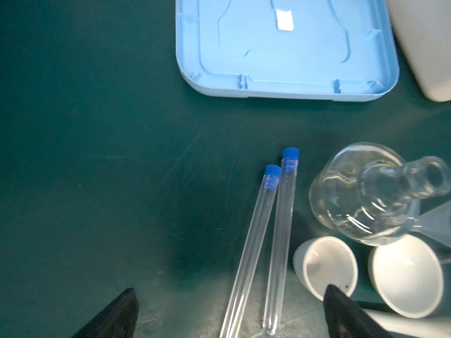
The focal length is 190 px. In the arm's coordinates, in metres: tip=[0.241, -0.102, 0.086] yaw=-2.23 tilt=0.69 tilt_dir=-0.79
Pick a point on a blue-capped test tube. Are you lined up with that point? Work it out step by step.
Blue-capped test tube: at (290, 155)
Going straight down, the gripper lands at: (218, 263)
Gap right in the picture ~ 0.067 m
Gap up in the picture ~ 0.091 m
Picture right, in the arm's axes = (cos(yaw), sin(yaw)) = (cos(-2.23), sin(-2.23)) = (-0.612, -0.790)
Picture up, in the arm's axes = (-sin(yaw), cos(yaw)) = (0.790, -0.612)
Move = gap right * picture right + gap up * picture up = 0.067 * (-0.612, -0.790) + 0.091 * (0.790, -0.612) = (0.031, -0.109) m
Goal = tip + move = (0.241, -0.102) + (0.031, -0.109) = (0.272, -0.211) m
Length of the move = sqrt(0.031**2 + (-0.109)**2) = 0.113 m
Lined up (within 0.02 m)? 0.113 >= 0.02, so no
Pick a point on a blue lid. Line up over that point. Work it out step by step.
Blue lid: at (309, 49)
Going straight down, the gripper lands at: (218, 263)
Gap right in the picture ~ 0.100 m
Gap up in the picture ~ 0.212 m
Picture right, in the arm's axes = (cos(yaw), sin(yaw)) = (cos(-2.23), sin(-2.23)) = (-0.612, -0.790)
Picture up, in the arm's axes = (-sin(yaw), cos(yaw)) = (0.790, -0.612)
Move = gap right * picture right + gap up * picture up = 0.100 * (-0.612, -0.790) + 0.212 * (0.790, -0.612) = (0.106, -0.209) m
Goal = tip + move = (0.241, -0.102) + (0.106, -0.209) = (0.347, -0.311) m
Length of the move = sqrt(0.106**2 + (-0.209)**2) = 0.234 m
Lined up before moving (within 0.02 m)? 0.234 >= 0.02, so no
